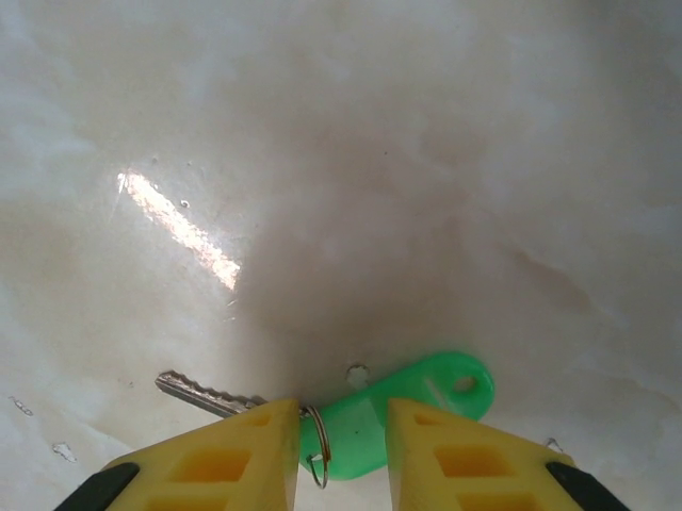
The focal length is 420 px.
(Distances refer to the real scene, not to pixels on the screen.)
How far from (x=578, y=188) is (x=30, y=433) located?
0.141 m

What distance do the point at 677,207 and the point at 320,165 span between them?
68 millimetres

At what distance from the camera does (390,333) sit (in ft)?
0.299

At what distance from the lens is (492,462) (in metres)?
0.069

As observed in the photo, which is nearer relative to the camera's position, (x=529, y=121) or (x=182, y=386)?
(x=529, y=121)

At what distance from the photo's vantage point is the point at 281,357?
0.311 feet

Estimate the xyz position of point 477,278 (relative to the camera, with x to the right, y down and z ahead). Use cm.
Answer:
(2.8, 0.4, 8.6)

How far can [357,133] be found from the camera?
7.7 cm

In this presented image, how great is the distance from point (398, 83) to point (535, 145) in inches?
1.09

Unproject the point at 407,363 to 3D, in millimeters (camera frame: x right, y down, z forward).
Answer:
(15, 23, 93)

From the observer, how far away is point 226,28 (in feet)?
0.235

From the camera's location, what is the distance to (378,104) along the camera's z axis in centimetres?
7.5

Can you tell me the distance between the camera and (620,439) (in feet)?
0.324

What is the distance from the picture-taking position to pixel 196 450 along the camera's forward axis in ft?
0.228

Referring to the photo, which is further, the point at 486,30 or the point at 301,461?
the point at 301,461

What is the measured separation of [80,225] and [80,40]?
35 mm
